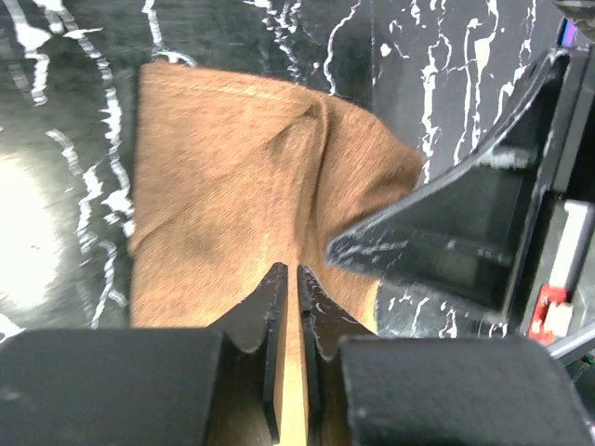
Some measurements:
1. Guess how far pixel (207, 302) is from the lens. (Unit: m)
0.179 m, roughly.
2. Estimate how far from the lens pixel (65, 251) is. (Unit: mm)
Around 161 mm.
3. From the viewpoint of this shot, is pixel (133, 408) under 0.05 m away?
Yes.
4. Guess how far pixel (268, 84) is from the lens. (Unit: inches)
The depth is 6.8 in.
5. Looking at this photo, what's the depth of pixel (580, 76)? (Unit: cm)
The camera is 11.7 cm from pixel (580, 76).
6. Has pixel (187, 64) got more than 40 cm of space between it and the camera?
No.
